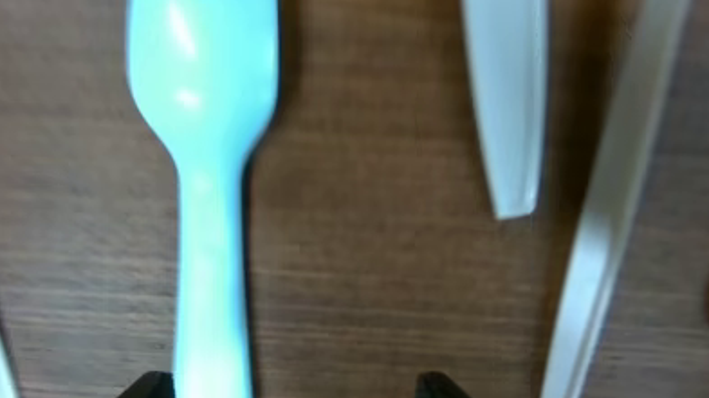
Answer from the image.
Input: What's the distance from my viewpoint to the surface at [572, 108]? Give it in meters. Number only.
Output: 0.114
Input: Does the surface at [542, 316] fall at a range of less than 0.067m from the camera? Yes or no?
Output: no
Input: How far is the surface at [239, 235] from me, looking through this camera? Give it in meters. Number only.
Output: 0.119
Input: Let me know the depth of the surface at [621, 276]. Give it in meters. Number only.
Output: 0.130
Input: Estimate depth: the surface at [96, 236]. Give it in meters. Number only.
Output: 0.120
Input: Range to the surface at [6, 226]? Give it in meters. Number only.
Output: 0.118
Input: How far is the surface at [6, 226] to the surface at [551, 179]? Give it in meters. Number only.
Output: 0.113
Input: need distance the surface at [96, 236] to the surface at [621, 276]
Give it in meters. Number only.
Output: 0.112
